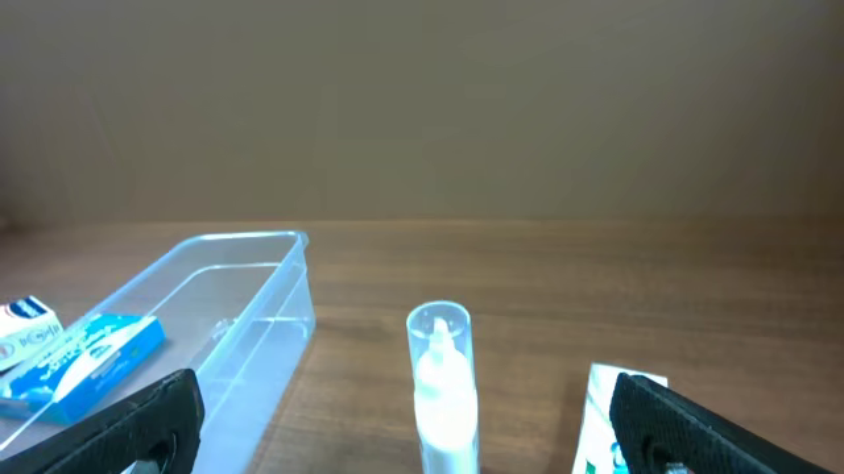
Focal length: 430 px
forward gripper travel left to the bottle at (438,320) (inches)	3.5
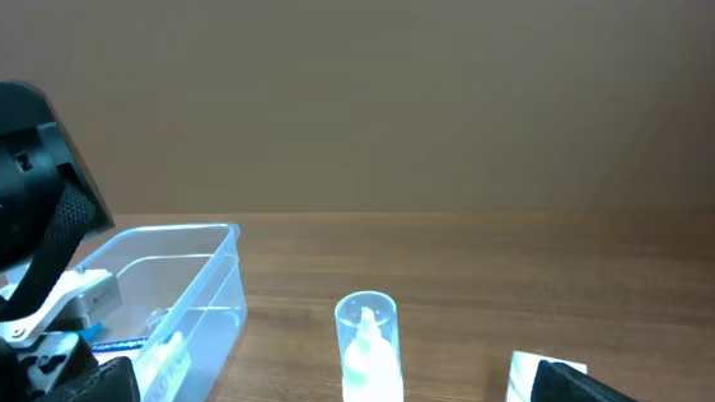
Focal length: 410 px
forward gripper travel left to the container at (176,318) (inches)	6.4
